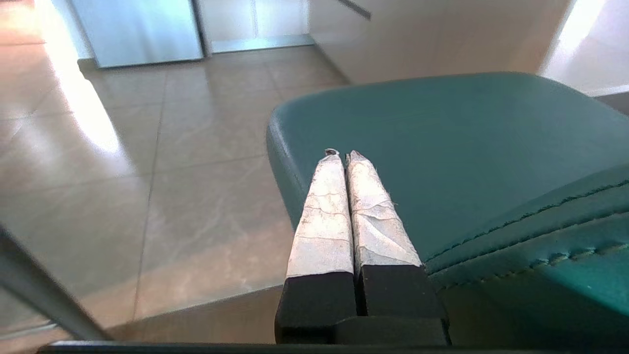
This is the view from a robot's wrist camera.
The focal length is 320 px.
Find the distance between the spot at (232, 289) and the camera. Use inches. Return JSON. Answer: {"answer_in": 28.7}
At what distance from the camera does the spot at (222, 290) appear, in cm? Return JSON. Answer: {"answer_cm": 72.3}
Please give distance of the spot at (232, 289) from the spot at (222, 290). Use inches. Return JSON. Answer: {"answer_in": 0.9}
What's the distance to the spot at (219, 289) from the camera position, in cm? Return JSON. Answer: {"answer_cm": 72.2}
